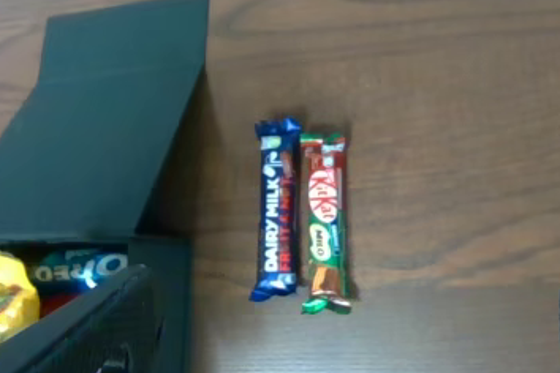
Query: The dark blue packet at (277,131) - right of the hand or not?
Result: No
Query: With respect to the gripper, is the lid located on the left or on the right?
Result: Left
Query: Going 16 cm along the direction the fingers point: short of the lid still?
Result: Yes
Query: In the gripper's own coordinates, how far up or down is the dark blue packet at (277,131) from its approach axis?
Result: 12.0 cm down
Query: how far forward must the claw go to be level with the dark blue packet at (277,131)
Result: 31.4 cm
